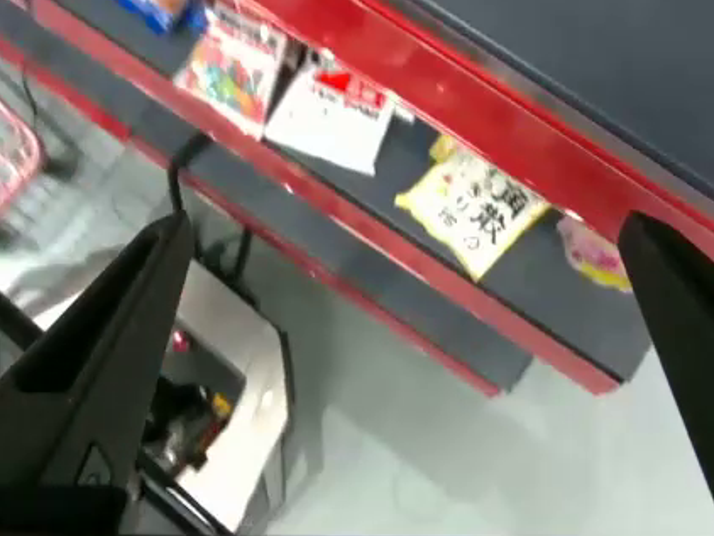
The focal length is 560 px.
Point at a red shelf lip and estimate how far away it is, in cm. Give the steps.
Position in the image: (552, 154)
Endpoints: (531, 183), (572, 118)
Apparent size = sqrt((572 - 531)^2 + (183 - 118)^2) = 77 px
True size: about 3.4 cm
Distance from the camera = focal length * true size / apparent size = 560 * 3.4 / 77 = 24.7 cm
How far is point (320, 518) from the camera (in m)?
1.102
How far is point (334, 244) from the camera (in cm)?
103.7
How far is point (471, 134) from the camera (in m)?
0.256
